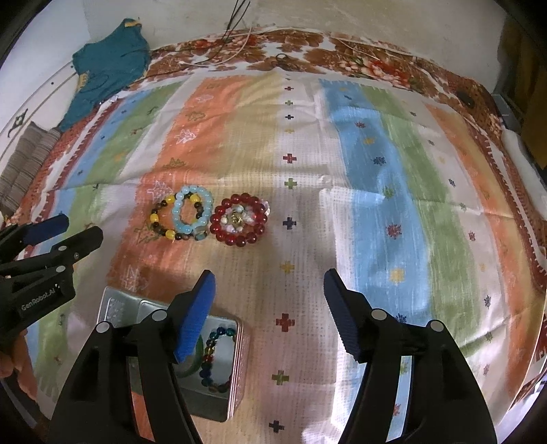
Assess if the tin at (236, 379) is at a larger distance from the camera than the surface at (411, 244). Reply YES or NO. NO
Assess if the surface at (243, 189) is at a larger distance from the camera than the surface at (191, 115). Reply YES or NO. NO
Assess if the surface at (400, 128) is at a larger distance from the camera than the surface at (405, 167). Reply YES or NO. YES
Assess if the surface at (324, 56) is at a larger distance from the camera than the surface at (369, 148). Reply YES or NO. YES
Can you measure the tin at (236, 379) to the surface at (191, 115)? approx 0.441 m
